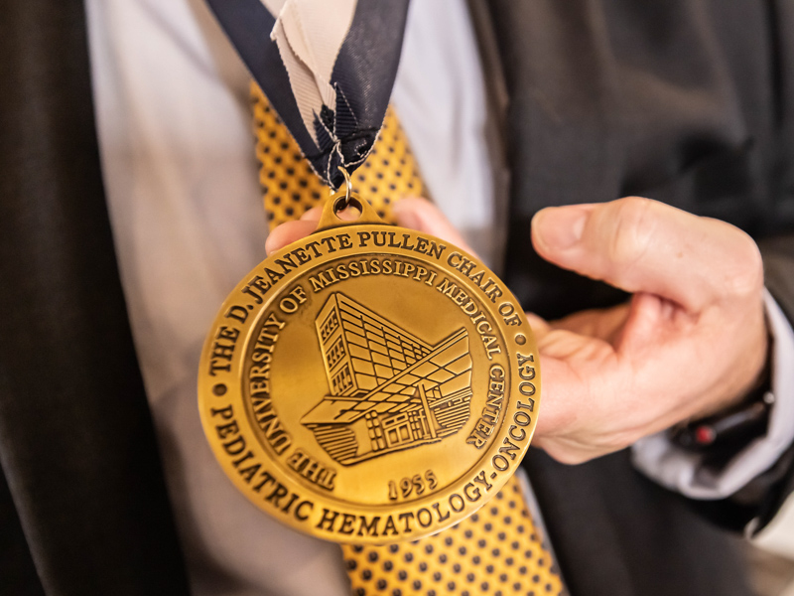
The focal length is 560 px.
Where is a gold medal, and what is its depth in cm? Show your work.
Position in the image: (368, 382)
Opposite edges: (198, 376), (538, 385)
Size in the image = √((538 - 198)² + (385 - 376)²) = 340 px
True size ≈ 7.6 cm
Depth = focal length · true size / size in the image = 560 · 7.6 / 340 = 12.5 cm
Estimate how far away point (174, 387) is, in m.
0.15
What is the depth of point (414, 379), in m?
0.13
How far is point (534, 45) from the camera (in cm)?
18.2
